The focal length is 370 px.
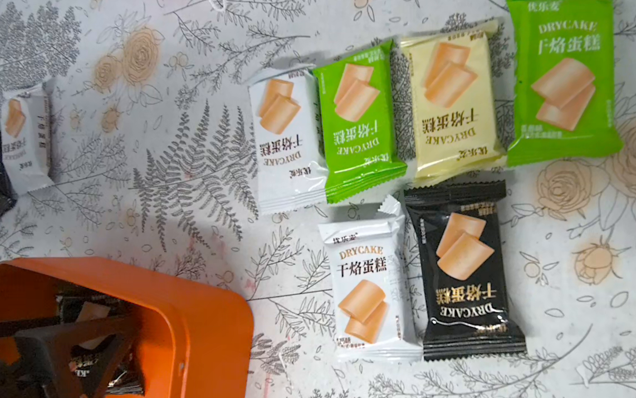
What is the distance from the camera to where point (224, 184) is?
0.952 feet

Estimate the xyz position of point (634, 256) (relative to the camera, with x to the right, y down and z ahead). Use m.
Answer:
(0.153, 0.025, 0.154)

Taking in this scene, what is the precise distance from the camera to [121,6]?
36.5cm

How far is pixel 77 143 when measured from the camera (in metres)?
0.380

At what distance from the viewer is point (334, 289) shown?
21.7cm

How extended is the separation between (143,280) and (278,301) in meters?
0.093

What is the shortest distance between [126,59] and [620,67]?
1.177 feet

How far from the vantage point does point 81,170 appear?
14.72 inches

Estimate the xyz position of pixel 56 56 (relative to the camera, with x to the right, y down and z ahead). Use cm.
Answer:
(-22.8, -11.7, 40.6)

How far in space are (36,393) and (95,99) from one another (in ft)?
0.749

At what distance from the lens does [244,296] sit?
0.892 ft

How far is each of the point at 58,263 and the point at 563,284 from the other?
322 millimetres

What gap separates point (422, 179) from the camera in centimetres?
20.3

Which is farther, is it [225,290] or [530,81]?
[225,290]

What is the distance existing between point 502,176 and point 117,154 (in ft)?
1.007

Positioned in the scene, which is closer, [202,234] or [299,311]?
[299,311]

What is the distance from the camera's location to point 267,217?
268 mm

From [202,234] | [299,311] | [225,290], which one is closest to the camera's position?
[299,311]

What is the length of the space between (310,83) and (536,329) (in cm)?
18.8

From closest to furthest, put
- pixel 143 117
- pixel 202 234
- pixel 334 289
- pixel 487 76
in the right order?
1. pixel 487 76
2. pixel 334 289
3. pixel 202 234
4. pixel 143 117

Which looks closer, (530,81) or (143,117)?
(530,81)

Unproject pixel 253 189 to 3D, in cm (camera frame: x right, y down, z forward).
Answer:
(-4.2, -0.5, 27.7)

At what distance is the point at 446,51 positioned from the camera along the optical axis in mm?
198
